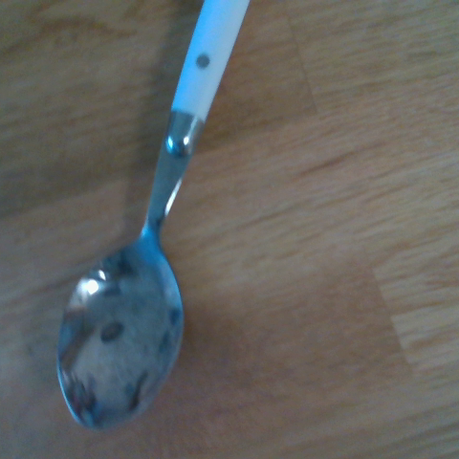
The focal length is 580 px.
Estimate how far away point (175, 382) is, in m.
0.215
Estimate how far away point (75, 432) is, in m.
0.215
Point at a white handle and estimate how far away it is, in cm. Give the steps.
Location: (220, 19)
Edges: (188, 48), (227, 61)
Apparent size = √((227 - 188)² + (61 - 48)²) = 41 px
Real size ≈ 1.5 cm
Depth = focal length × real size / apparent size = 580 × 1.5 / 41 = 21.2 cm
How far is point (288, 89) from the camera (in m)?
0.222
